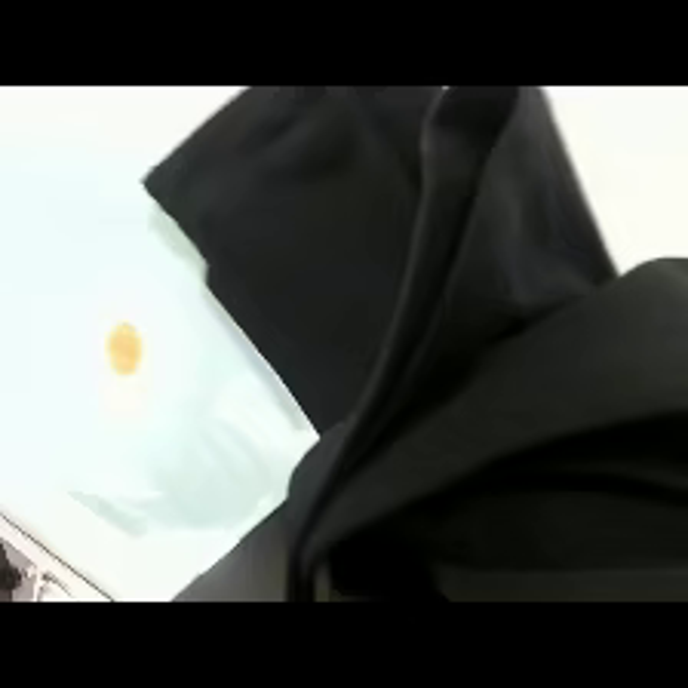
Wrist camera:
Question: From where this photo was taken, how far away is the surface at (x=145, y=400), in inches? A rough figure will do. Return JSON.
Answer: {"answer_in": 20}

Question: Of the surface at (x=47, y=360) and the surface at (x=296, y=419), which lies nearer to the camera? Return JSON.
Answer: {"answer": "surface at (x=296, y=419)"}

Question: Looking at this photo, what's the depth of the surface at (x=317, y=198), in inches? A rough figure will do. Return JSON.
Answer: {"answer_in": 16}

Question: Need to know the nearer one: the surface at (x=628, y=161) or the surface at (x=121, y=385). Return JSON.
Answer: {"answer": "surface at (x=628, y=161)"}

Question: What is the depth value of the surface at (x=59, y=219), in inches? A rough figure will do. Return JSON.
Answer: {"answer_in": 20}

Question: Quick check: how far is the surface at (x=59, y=219) from the surface at (x=628, y=161), in inches? A rough figure will do. Return JSON.
Answer: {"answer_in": 14}

